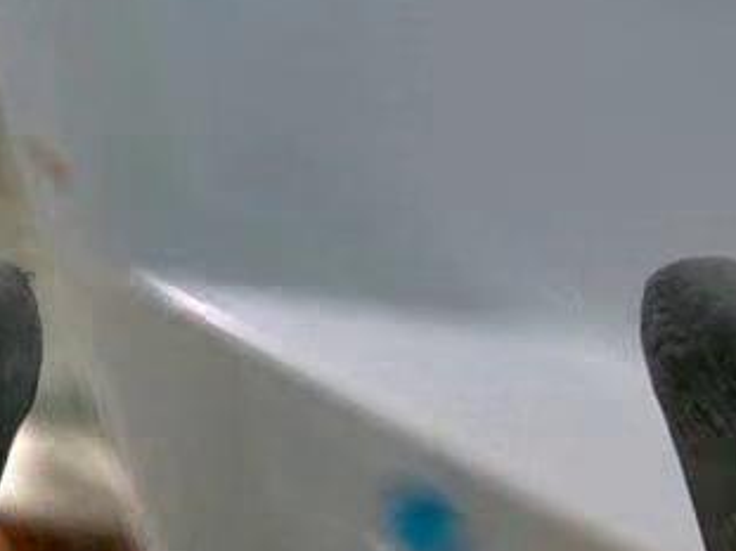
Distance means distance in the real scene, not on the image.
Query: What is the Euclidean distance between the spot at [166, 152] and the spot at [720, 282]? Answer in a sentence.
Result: The distance separating the spot at [166, 152] and the spot at [720, 282] is roughly 31.9 centimetres.
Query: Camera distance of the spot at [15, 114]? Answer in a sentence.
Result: From the lens, the spot at [15, 114] is about 39.5 centimetres away.
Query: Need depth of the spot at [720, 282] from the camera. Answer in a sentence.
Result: Relative to the camera, the spot at [720, 282] sits at a depth of 9.3 centimetres.
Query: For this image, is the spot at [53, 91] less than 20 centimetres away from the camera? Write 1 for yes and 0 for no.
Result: 0
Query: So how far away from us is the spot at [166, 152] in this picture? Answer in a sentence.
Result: The camera sees the spot at [166, 152] at a depth of 38.5 centimetres.
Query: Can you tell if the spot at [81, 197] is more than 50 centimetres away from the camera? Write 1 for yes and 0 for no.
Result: 0
